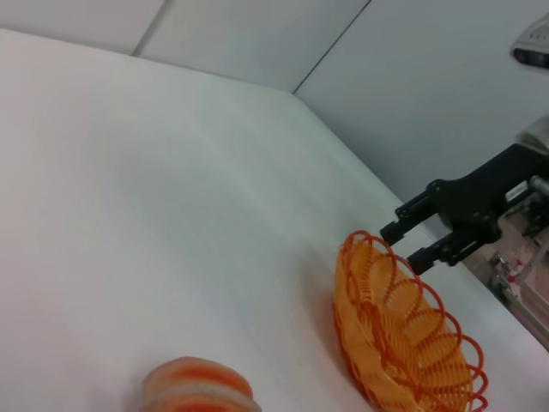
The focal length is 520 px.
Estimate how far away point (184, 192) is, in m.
0.422
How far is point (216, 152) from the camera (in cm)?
52.1
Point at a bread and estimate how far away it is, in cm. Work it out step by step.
Location: (197, 388)
Edges: (142, 384), (249, 384)
Apparent size = 249 − 142 = 107 px
True size ≈ 4.9 cm
Distance from the camera = focal length × true size ÷ apparent size = 520 × 4.9 ÷ 107 = 23.8 cm
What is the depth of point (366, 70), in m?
0.872
